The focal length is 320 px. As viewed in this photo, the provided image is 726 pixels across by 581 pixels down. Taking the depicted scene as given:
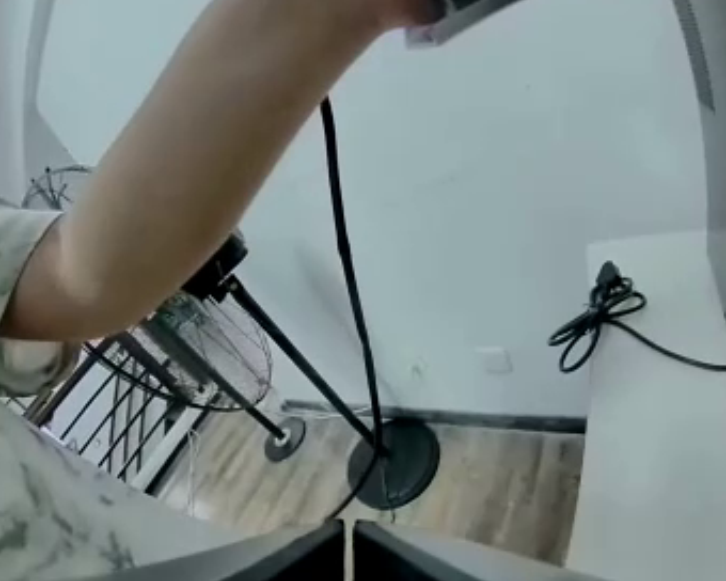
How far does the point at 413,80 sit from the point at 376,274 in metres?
0.506

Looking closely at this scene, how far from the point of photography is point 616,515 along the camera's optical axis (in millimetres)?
202

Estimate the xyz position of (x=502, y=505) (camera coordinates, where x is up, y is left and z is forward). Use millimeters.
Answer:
(-700, -488, 887)

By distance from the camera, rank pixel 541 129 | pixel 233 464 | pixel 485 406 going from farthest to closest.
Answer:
pixel 233 464
pixel 485 406
pixel 541 129

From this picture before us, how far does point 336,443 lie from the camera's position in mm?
1493

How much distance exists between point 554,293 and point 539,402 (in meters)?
0.433

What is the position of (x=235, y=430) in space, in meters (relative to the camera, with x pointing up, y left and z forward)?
(-0.955, 0.901, 2.020)

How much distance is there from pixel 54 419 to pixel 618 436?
112.41 inches

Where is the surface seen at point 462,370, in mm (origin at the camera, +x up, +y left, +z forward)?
(-257, -333, 1030)

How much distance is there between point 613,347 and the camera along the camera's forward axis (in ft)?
1.108

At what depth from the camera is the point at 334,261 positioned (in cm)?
99.2

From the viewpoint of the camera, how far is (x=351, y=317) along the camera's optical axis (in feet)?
3.645

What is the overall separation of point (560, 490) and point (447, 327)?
2.177 feet

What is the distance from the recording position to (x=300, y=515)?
48.40 inches

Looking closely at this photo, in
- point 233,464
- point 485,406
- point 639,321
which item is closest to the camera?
point 639,321

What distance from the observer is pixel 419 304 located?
94.8 cm

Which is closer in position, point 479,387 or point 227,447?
point 479,387

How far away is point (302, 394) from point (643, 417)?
1695 millimetres

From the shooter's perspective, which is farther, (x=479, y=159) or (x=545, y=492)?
(x=545, y=492)

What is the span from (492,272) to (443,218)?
17.8cm

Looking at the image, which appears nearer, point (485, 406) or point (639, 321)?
point (639, 321)

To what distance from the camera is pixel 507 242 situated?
728 mm

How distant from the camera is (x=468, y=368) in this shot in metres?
1.014
